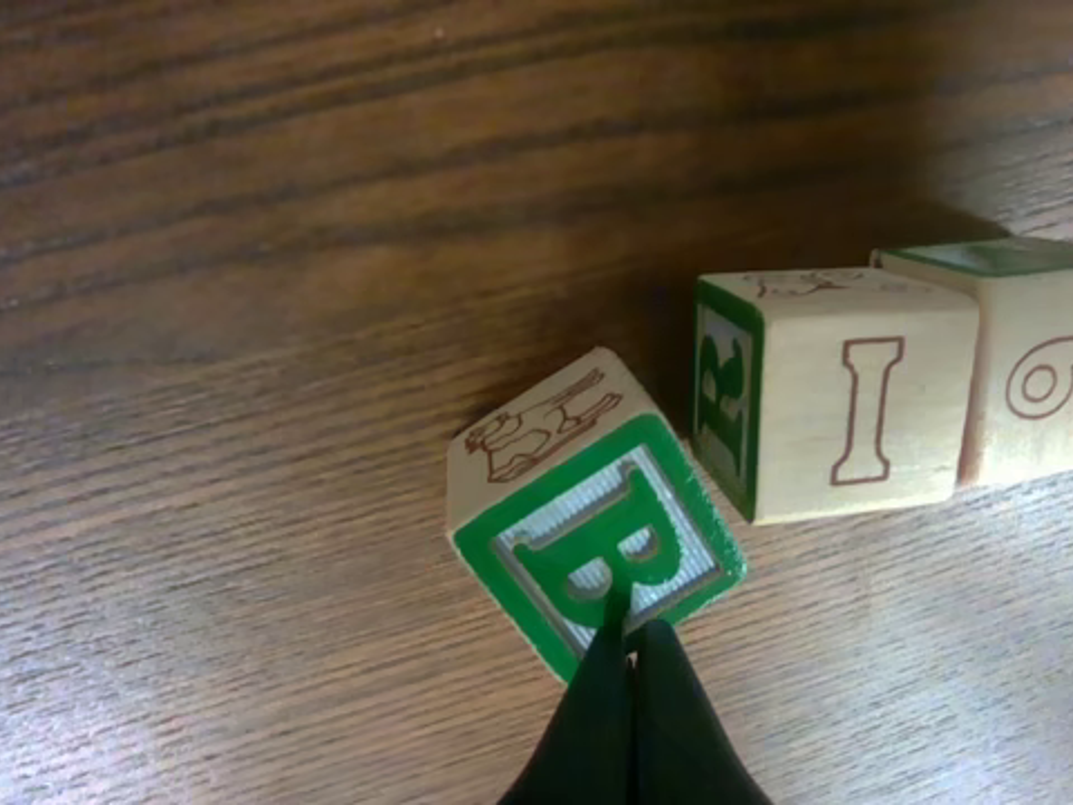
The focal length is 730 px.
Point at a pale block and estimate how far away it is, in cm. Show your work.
Pixel: (582, 515)
Endpoints: (481, 581), (684, 455)
Apparent span = sqrt((684 - 481)^2 + (581 - 455)^2) = 239 px
Actual span ≈ 3.0 cm
Depth = focal length * actual span / apparent span = 730 * 3.0 / 239 = 9.2 cm
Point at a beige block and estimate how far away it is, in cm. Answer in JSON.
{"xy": [1069, 294], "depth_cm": 9.7}
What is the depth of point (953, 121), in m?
0.12
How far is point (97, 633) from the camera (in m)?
0.11
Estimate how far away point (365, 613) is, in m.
0.12
